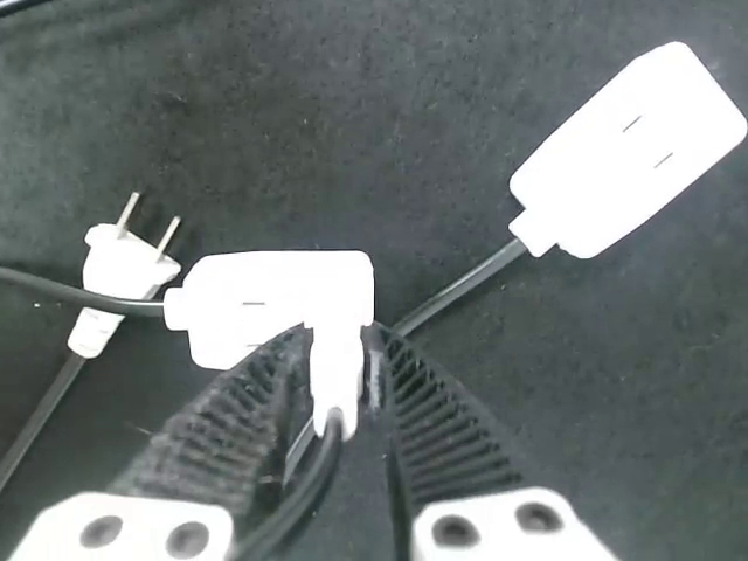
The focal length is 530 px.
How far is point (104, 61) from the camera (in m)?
0.144
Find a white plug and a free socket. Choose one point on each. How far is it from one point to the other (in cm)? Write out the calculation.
White plug: at (339, 366), depth ≈ 11.2 cm
Free socket: at (631, 147), depth ≈ 12.6 cm
Difference across the image ≈ 8.4 cm
Depth difference = 12.6 - 11.2 = 1.4 cm
Straight-line distance = √(difference across the image² + depth difference²) = √(8.4² + 1.4²) = 8.5 cm
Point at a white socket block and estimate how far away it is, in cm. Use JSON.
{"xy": [270, 300], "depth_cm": 13.3}
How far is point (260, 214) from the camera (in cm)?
15.1
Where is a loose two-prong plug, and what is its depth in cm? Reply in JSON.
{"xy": [123, 256], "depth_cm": 14.7}
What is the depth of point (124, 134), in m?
0.148
